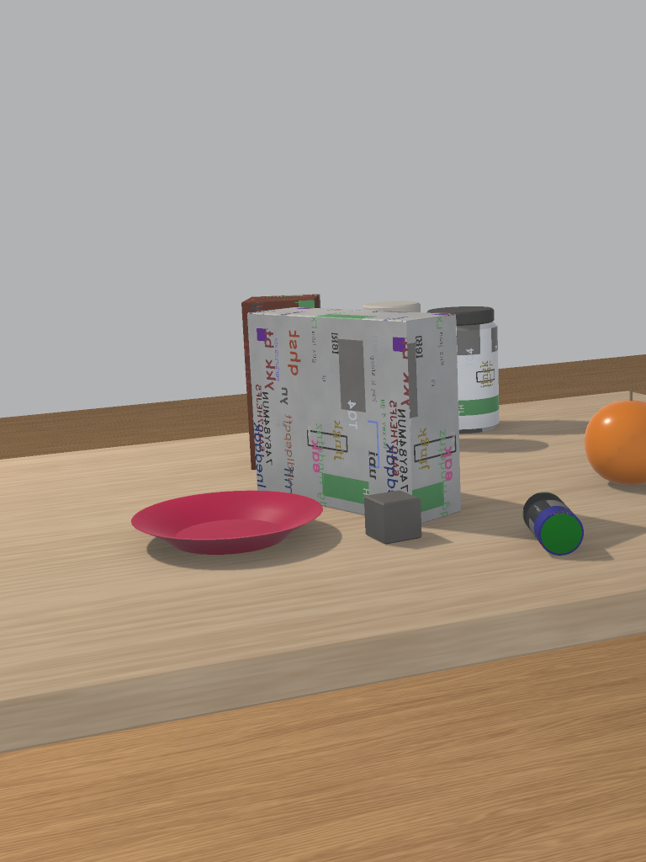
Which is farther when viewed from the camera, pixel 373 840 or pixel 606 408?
pixel 373 840

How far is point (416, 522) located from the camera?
91.3 cm

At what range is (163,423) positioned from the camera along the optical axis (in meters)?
5.039

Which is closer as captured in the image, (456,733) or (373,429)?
(373,429)

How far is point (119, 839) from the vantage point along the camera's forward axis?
1682 mm

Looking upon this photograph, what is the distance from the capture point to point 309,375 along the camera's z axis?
3.335ft

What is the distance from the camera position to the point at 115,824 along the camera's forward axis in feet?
5.660

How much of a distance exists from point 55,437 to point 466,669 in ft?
9.767

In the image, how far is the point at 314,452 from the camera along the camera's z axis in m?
1.028

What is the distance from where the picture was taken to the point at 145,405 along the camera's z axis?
5.558 meters

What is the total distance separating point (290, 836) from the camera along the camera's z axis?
5.478ft

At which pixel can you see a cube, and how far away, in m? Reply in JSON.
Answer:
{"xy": [393, 517], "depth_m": 0.903}

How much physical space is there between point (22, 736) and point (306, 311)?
19.92 inches

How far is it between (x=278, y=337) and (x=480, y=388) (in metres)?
0.349

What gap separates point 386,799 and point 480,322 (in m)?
0.815

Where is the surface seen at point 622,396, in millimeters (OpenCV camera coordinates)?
(387, -45, 1522)

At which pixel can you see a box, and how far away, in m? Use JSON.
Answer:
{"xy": [357, 406], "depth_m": 0.978}

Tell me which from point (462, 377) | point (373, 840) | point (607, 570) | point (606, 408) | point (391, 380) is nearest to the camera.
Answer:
point (607, 570)

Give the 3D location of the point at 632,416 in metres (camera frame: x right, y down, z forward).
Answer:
(0.269, -0.013, 1.021)
